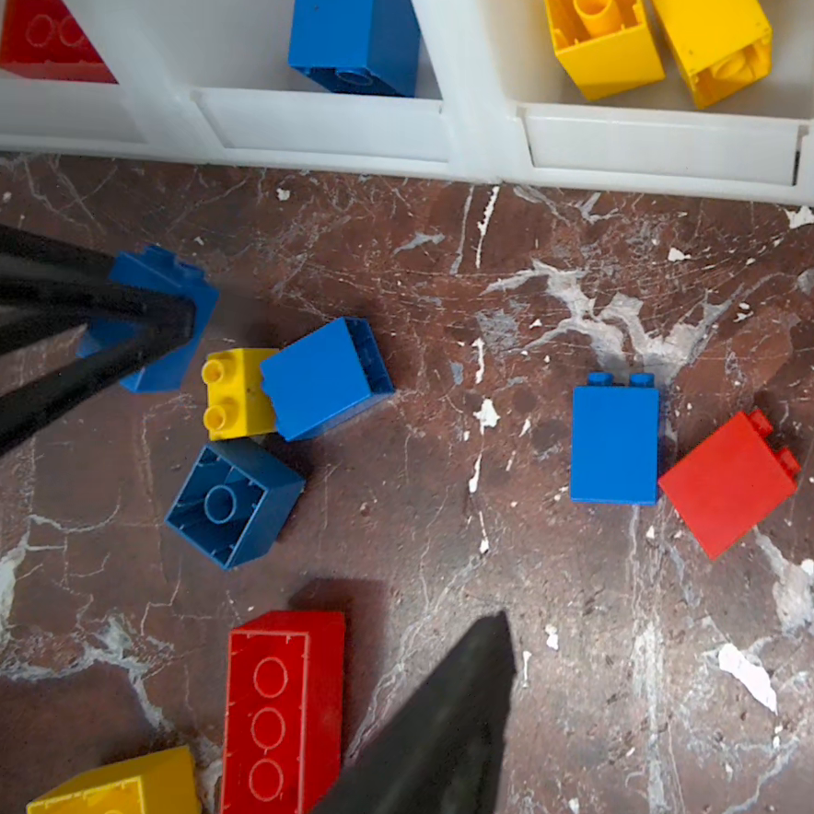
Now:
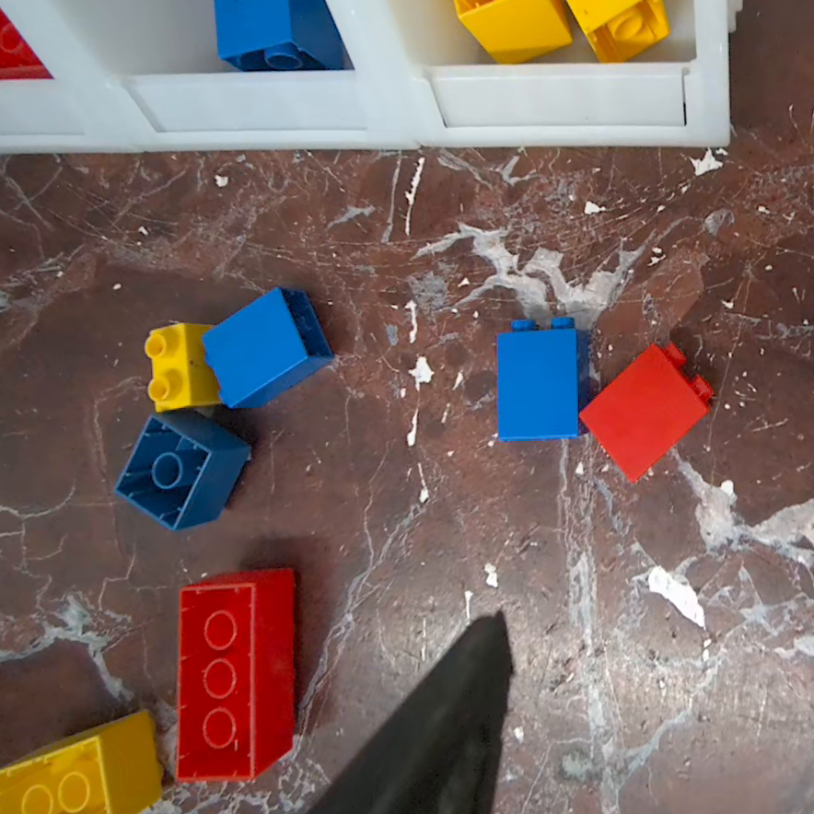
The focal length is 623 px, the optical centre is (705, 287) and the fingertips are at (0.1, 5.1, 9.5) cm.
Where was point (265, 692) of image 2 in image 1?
[314, 746]
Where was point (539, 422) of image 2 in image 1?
[617, 487]
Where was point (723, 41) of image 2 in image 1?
out of view
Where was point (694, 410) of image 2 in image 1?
[781, 487]
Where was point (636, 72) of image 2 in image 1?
[748, 126]
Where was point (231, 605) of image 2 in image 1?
[282, 652]
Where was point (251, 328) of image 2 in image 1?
[313, 358]
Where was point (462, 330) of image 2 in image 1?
[532, 374]
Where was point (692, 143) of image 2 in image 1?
[799, 202]
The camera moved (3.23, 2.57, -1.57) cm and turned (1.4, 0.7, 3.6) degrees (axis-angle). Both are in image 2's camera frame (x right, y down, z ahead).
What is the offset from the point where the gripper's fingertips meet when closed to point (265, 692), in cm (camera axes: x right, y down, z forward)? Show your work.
In image 1: (314, 746)
Lens distortion: small
With the camera's turn undone = (314, 746) rotated by (-1.4, -0.7, -3.6) degrees = (327, 798)
Shift in y = 798 − 692 = 106 px
Pixels from centre = 798 − 287 = 511 px
Depth = (focal length × move down − pixels from centre × move ahead) / shift = (623 × 2.57 − 511 × (-1.57)) / 106 = (1601.11 − (-802.27)) / 106 = 2403.38 / 106 = 22.7 cm
Right of the camera ≈ -16.1 cm
Down from the camera ≈ 13.9 cm
From the fingertips = (right, down, depth) − fingertips = (-16.1, 13.9, 22.7) − (0.1, 5.1, 9.5) = (-16.2, 8.8, 13.2) cm
Between the fingers? no
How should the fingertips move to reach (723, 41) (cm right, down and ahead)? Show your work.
In image 1: out of view, so can't triangulate
Estimated depth ≈ 20.1 cm
Right of the camera ≈ 0.6 cm
Down from the camera ≈ -7.4 cm
From the fingertips = (right, down, depth) − fingertips = (0.6, -7.4, 20.1) − (0.1, 5.1, 9.5) = (0.5, -12.5, 10.6) cm
Between the fingers? no
